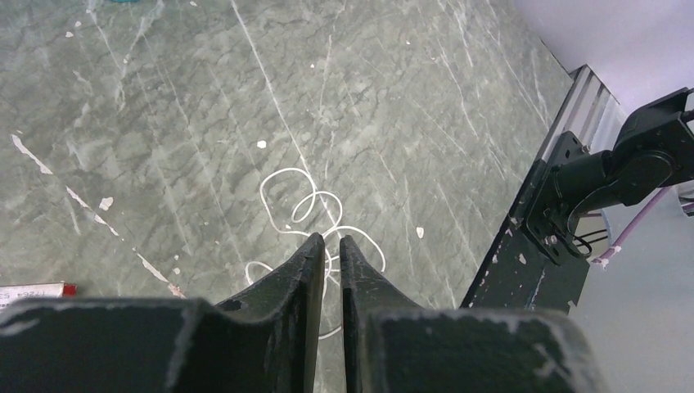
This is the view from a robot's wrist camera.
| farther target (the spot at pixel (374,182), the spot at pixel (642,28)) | The spot at pixel (642,28) |
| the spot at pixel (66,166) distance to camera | 8.5 inches |
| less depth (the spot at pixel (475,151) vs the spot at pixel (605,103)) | The spot at pixel (475,151) |
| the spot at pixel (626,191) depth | 13.8 inches |
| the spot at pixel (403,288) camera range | 11.8 inches |
